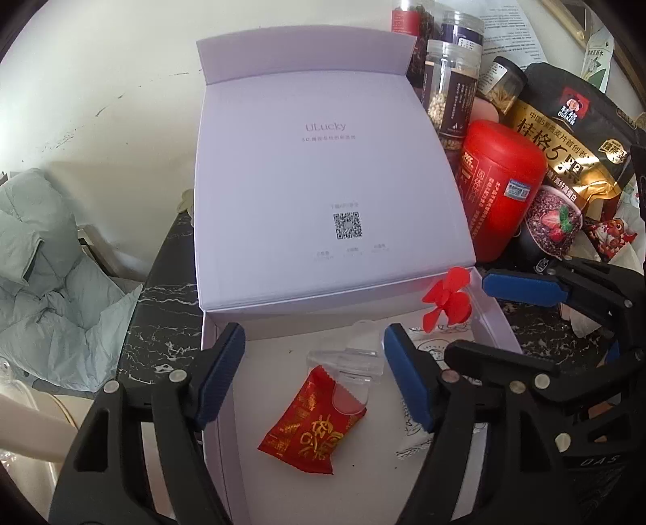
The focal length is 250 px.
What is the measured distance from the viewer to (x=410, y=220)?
18.1cm

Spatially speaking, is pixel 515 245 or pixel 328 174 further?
pixel 515 245

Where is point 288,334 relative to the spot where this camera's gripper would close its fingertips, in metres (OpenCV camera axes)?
(-0.023, 0.029, 0.073)

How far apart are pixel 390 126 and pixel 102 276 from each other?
751 millimetres

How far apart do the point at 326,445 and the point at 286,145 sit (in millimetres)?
221

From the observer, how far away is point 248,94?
193 mm

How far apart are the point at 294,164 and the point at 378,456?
0.23m

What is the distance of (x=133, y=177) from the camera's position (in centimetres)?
40.2

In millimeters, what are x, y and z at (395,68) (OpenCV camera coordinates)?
(89, -215, 207)

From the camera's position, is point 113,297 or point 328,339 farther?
point 113,297

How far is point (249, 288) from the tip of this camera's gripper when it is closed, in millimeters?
57

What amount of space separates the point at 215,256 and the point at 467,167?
0.25m

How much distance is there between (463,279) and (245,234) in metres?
0.16

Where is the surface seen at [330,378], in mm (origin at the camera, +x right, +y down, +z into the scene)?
(11, 85, 162)

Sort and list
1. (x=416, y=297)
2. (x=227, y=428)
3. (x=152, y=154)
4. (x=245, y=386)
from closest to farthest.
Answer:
(x=227, y=428)
(x=245, y=386)
(x=416, y=297)
(x=152, y=154)

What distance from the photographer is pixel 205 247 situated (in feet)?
0.54

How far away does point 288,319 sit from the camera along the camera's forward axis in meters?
0.18

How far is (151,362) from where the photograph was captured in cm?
18.5

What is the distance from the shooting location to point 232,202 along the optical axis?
17.2 centimetres

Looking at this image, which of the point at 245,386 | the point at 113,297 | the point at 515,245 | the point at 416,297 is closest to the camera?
the point at 245,386

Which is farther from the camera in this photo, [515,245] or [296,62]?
[515,245]

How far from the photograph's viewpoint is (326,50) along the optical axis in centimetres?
18.4

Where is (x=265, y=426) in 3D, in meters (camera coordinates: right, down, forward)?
(-0.038, 0.127, 0.154)

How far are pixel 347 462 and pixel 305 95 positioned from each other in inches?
12.21

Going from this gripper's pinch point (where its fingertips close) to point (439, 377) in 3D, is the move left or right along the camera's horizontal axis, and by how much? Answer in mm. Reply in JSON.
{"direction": "right", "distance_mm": 43}

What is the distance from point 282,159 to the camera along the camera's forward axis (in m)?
0.18

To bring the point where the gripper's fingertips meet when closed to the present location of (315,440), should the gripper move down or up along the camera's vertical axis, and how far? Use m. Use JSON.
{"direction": "down", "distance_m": 0.081}
